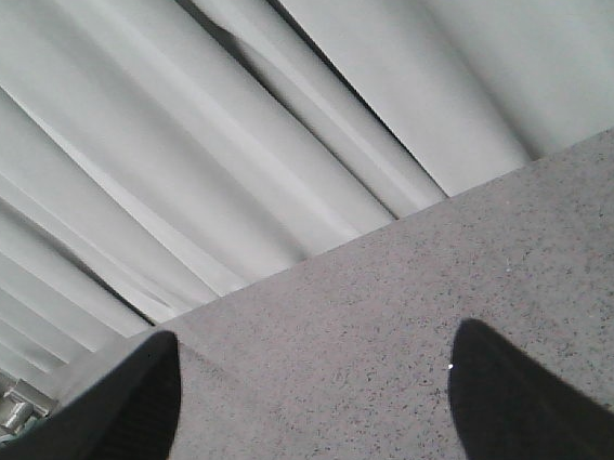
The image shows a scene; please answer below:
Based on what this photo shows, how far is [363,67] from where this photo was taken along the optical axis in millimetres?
514

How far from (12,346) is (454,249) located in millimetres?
1247

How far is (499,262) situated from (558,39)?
0.662ft

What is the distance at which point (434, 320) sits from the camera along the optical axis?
1.529 feet

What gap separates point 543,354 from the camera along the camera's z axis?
364 millimetres

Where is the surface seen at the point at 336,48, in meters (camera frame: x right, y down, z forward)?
(0.028, -0.175, 0.508)

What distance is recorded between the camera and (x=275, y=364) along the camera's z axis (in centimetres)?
61.1

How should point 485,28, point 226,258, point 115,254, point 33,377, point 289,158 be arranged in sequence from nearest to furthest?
point 485,28
point 289,158
point 226,258
point 115,254
point 33,377

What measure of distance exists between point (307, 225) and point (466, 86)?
293mm

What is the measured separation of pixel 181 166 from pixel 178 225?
0.351 feet

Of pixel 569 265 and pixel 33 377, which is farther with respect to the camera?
pixel 33 377

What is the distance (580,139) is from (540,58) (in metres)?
0.088

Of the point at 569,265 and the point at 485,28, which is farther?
the point at 485,28

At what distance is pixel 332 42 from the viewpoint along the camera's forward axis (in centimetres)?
50.5

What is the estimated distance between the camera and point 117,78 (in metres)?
0.650

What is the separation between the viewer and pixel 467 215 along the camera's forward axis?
1.784ft

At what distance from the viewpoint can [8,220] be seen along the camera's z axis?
966mm

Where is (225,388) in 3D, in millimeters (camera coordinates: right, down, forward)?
(-100, 194, 660)

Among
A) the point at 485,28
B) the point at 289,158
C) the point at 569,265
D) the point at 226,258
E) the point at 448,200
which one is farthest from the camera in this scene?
the point at 226,258

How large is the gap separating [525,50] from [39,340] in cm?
122.3

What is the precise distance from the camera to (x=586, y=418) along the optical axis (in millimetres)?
75

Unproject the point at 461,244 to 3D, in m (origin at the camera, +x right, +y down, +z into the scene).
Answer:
(0.152, 0.014, 0.517)

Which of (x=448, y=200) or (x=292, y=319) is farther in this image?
(x=292, y=319)
